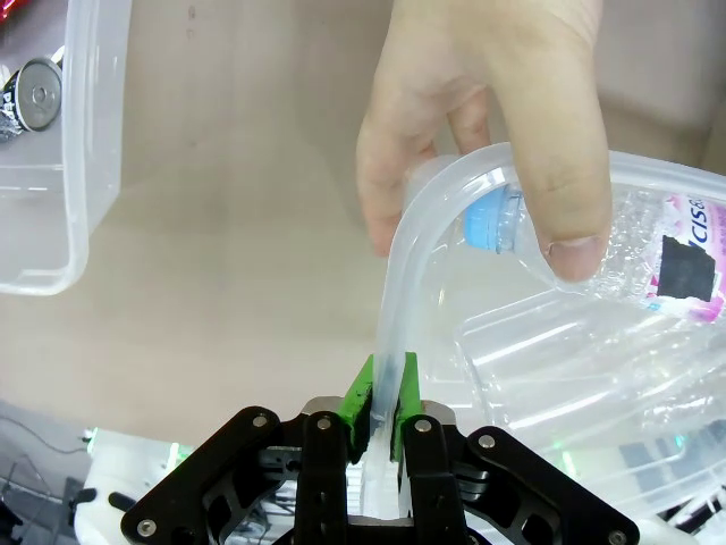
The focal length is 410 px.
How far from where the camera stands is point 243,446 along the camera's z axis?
0.323ft

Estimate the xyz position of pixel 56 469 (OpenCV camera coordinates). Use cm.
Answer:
(-190.8, 118.6, 184.5)

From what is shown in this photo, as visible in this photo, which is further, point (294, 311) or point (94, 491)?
point (94, 491)

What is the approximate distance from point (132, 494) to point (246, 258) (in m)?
0.402

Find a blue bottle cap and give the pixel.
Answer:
[492,221]

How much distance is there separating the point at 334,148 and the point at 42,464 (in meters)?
2.824

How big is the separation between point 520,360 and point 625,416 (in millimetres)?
118

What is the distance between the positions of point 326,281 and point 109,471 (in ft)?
1.436

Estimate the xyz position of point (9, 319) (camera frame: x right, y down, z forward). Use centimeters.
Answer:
(-37.0, 4.3, 31.5)

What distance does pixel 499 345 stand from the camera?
0.309m

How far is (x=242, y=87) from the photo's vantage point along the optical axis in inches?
9.52

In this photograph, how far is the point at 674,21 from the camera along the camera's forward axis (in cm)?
21.8

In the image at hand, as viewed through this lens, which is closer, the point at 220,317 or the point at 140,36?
the point at 140,36

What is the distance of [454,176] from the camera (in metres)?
0.119

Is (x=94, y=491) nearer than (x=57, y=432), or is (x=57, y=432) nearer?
(x=94, y=491)

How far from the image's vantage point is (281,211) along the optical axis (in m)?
0.289

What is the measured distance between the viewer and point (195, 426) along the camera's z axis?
0.402m

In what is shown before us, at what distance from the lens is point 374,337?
1.157 feet
